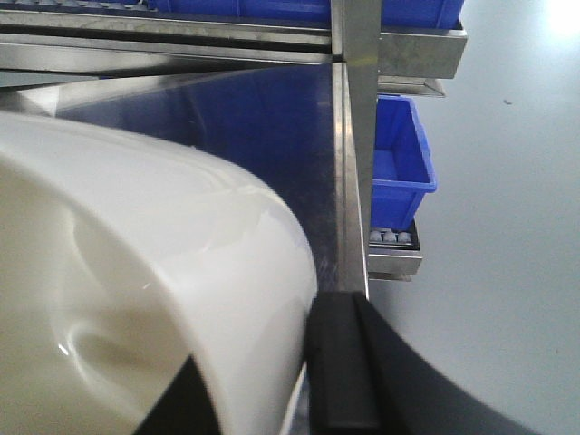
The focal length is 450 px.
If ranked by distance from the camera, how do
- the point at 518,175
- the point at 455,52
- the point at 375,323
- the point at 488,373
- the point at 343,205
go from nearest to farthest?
the point at 375,323, the point at 343,205, the point at 455,52, the point at 488,373, the point at 518,175

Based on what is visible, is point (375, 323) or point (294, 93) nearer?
point (375, 323)

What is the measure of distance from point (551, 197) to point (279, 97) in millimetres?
1106

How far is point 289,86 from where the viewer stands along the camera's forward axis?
1.796 feet

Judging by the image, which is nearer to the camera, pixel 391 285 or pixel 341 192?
pixel 341 192

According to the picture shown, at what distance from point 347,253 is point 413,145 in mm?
900

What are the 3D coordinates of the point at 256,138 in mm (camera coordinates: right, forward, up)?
(-36, 484, 68)

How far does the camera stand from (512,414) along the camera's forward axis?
984mm

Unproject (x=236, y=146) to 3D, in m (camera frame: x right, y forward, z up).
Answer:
(-0.057, 0.478, 0.058)

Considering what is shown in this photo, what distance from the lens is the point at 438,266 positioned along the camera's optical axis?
3.964 ft

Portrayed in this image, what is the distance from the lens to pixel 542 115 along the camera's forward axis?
61.31 inches

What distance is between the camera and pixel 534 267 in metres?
1.174

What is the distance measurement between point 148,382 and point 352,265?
18.9cm

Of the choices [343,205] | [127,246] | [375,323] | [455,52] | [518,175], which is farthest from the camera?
[518,175]

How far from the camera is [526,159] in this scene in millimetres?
1426

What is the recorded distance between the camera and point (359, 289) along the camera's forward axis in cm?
30.5

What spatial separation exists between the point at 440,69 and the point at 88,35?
485 millimetres

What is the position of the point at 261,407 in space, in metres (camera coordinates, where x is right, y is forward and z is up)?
(-0.005, 0.085, -0.039)

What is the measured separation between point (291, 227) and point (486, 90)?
5.801 feet

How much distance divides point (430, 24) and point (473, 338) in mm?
758

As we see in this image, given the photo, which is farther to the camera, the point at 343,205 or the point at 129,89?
the point at 129,89

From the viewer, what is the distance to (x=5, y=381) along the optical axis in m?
0.159

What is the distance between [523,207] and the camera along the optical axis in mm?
1307
